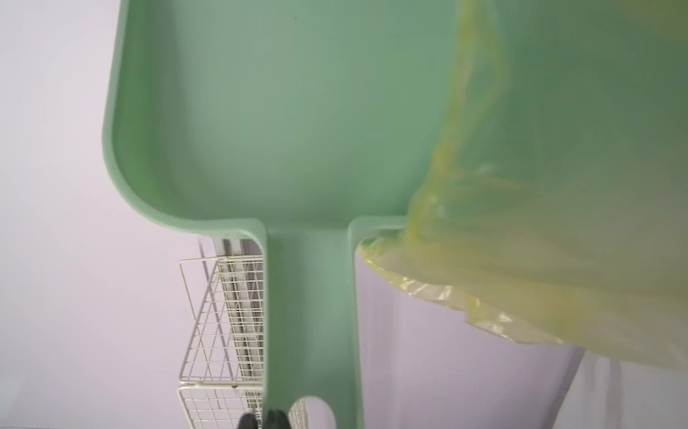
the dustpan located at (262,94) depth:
14.5 centimetres
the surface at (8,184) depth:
36.0 centimetres
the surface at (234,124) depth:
14.1 centimetres
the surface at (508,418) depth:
60.0 centimetres
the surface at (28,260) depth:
41.0 centimetres
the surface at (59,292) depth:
43.9 centimetres
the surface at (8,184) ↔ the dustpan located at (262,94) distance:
40.7 centimetres
